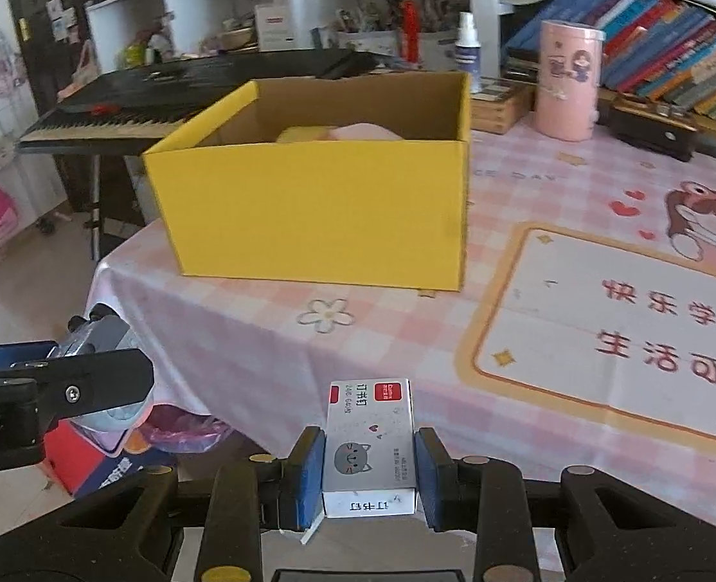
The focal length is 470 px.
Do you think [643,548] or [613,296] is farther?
[613,296]

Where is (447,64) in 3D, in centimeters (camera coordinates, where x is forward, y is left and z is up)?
(87.6, -17.6, 45.5)

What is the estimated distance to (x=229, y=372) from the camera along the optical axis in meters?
0.405

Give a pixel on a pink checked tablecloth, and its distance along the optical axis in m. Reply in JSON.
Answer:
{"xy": [384, 309], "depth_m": 0.345}

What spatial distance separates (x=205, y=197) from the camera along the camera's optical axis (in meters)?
0.345

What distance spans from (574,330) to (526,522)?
0.896 ft

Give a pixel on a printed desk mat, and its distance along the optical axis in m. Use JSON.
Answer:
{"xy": [673, 341], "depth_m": 0.290}

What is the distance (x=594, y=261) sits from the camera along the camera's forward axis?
37.1cm

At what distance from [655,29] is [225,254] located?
733mm

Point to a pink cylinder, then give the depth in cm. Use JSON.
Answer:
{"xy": [569, 81], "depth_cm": 54.2}

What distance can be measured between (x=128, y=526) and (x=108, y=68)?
62.91 inches

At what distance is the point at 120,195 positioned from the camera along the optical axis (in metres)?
1.971

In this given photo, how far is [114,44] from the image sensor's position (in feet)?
4.050

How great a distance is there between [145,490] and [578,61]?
643mm

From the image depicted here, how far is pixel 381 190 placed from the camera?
12.24 inches

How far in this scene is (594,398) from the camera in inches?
10.37

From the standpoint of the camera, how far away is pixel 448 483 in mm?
94

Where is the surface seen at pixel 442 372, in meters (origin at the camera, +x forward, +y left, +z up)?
(0.294, -0.053, -0.050)

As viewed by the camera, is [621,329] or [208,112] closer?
[621,329]

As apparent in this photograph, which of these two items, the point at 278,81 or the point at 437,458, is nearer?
the point at 437,458
